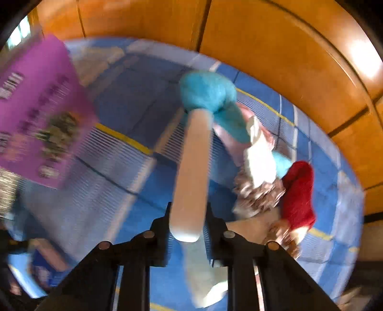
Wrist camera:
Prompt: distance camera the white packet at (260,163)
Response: The picture puts the white packet at (260,163) at a depth of 9.6 centimetres.

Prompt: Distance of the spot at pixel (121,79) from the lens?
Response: The distance between the camera and the spot at pixel (121,79) comes out to 17.3 centimetres.

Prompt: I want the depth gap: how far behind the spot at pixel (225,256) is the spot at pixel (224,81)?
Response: Subtracting the depth of the spot at pixel (225,256) from that of the spot at pixel (224,81) gives 4.4 centimetres.

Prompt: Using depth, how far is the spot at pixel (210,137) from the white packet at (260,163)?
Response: The Euclidean distance from the spot at pixel (210,137) to the white packet at (260,163) measures 4.1 centimetres.

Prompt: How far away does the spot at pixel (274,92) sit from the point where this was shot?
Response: The distance between the camera and the spot at pixel (274,92) comes out to 21.7 centimetres.

